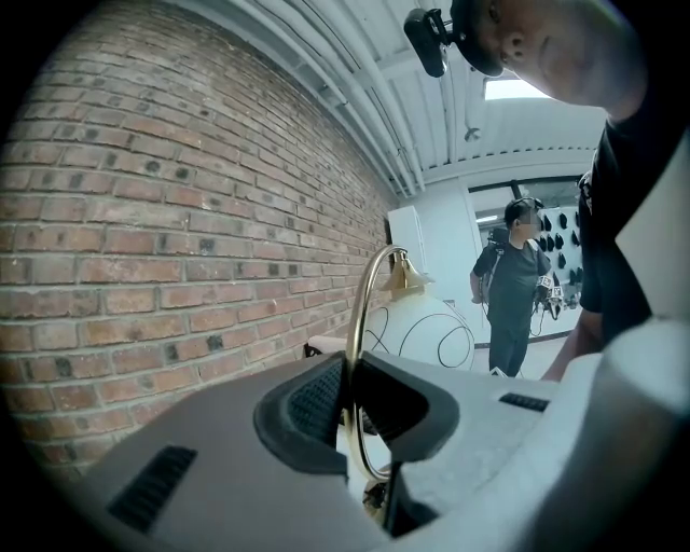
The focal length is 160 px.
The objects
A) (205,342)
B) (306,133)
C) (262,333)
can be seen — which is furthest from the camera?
(306,133)

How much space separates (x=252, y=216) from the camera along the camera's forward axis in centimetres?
43.2

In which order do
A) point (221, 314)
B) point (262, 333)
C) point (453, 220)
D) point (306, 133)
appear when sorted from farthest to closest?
point (453, 220)
point (306, 133)
point (262, 333)
point (221, 314)

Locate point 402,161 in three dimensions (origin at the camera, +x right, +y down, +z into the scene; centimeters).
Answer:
(62.0, -127.7, 155.6)

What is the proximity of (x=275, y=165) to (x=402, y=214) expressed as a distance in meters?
1.256

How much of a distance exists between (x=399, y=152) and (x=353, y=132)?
0.572m

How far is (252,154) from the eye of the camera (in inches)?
16.67

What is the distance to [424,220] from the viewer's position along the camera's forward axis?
7.751 ft

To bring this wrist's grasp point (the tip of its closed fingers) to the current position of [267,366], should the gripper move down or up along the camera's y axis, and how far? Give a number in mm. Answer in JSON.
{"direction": "down", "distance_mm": 217}

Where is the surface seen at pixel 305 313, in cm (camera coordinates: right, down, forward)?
(-15.3, 14.2, 57.8)

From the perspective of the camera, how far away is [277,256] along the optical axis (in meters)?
0.502

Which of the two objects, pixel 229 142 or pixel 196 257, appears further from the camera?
pixel 229 142

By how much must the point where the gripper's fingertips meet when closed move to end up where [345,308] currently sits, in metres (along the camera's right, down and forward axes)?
(-0.017, 0.120, 0.701)

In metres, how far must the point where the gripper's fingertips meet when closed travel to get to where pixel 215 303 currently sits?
0.389

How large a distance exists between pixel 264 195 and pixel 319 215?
28.3cm

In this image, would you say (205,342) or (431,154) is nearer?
(205,342)

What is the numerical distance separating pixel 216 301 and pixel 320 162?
80.5 cm

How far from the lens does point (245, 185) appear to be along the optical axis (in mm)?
408

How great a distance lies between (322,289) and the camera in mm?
679

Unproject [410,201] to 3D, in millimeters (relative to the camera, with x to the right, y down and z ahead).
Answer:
(1037, -1219, 2450)

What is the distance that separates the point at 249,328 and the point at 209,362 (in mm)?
135

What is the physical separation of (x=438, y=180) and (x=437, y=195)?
25.0 centimetres

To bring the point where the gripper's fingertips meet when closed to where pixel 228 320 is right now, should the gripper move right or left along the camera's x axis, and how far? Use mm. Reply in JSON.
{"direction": "left", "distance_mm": 306}

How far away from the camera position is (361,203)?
3.755 ft

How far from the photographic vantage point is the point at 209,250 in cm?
32.3

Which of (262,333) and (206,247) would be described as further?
(262,333)

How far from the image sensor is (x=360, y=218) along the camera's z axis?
1.093m
